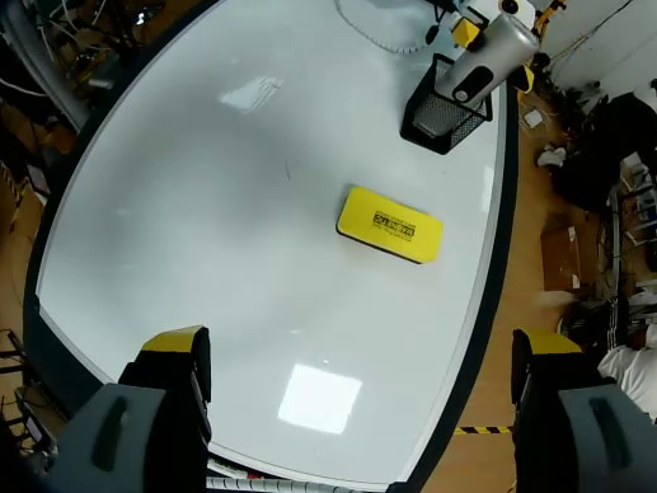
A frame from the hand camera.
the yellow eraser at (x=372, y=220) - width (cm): 5.0
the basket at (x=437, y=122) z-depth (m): 0.288
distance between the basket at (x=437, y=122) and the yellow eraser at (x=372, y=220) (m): 0.138
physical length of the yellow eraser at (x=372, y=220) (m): 0.109
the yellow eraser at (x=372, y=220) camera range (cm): 26.9
